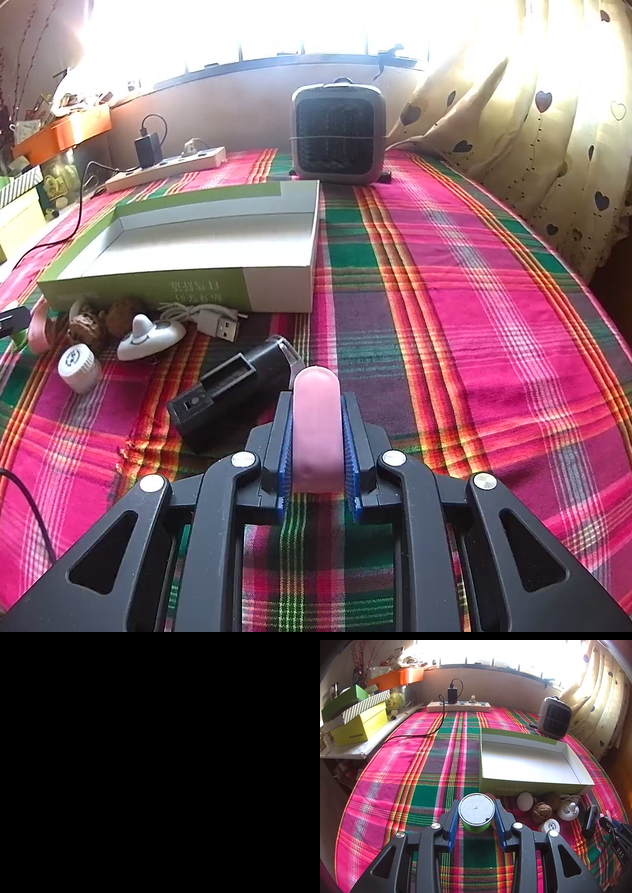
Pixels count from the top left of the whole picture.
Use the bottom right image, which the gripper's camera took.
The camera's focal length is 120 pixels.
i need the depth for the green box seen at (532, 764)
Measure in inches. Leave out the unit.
8.9
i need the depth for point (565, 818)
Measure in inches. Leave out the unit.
5.2
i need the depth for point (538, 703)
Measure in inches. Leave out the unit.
21.0
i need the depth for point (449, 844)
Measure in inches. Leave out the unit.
2.6
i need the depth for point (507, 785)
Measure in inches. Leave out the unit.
5.9
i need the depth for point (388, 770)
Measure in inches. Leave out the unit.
7.3
